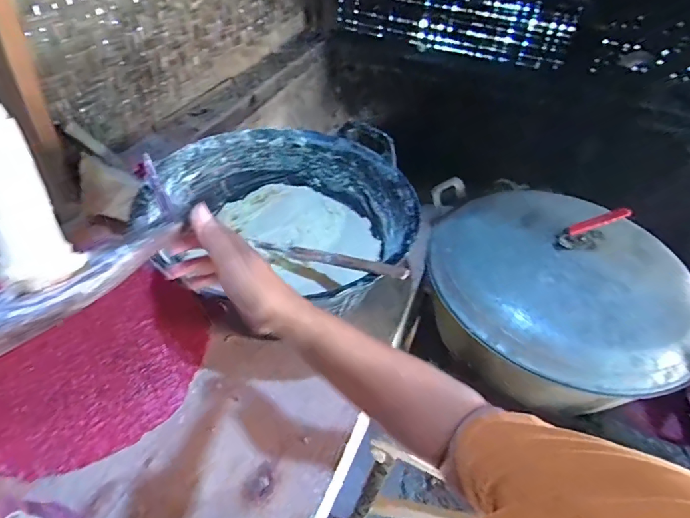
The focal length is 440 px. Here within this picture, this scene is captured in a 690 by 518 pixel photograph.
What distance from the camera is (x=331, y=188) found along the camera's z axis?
85.4 centimetres

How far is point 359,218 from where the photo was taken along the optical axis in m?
0.803

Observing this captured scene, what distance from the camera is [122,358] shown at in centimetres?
64.7

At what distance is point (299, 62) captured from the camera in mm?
1798

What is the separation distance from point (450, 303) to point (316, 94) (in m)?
1.488

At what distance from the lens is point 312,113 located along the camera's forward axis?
1.961m

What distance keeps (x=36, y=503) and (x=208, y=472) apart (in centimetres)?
19.4

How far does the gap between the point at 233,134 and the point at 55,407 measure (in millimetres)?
519

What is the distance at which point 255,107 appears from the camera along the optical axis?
1508 mm

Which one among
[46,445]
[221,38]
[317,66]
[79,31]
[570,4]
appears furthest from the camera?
[317,66]

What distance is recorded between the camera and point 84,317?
68.6cm

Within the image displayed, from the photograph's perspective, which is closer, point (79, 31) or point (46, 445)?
point (46, 445)

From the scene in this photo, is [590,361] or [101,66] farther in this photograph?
[101,66]

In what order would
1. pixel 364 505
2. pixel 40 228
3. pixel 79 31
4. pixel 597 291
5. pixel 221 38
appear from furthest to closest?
pixel 221 38
pixel 364 505
pixel 79 31
pixel 597 291
pixel 40 228

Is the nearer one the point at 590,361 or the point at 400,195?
the point at 590,361

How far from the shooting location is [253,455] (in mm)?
567

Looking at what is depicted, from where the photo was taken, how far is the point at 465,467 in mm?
379

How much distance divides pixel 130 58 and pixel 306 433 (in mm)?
990

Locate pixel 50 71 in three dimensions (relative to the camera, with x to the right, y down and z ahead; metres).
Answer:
(-0.609, -0.387, 0.889)

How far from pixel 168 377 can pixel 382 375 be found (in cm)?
36.7

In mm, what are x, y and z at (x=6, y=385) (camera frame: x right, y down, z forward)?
(-470, 175, 596)

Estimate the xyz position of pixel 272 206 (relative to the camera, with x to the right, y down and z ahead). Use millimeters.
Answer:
(-136, -98, 817)

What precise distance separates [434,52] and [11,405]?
6.195 feet
